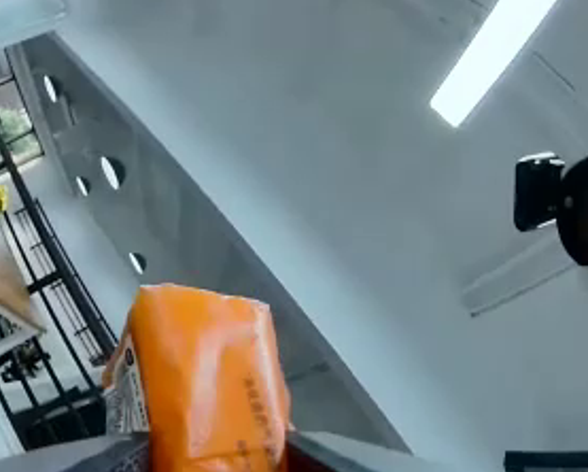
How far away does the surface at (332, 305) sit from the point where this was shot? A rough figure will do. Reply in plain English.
I'd say 229 centimetres.
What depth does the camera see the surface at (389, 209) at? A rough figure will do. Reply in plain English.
288 centimetres.
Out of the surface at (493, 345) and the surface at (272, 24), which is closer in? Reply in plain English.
The surface at (493, 345) is the nearer one.
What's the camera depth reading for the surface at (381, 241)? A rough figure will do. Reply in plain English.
It's about 275 centimetres away.
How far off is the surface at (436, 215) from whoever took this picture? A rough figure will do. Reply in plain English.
About 266 centimetres.
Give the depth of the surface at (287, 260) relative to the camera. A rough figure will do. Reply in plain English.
Close to 233 centimetres.
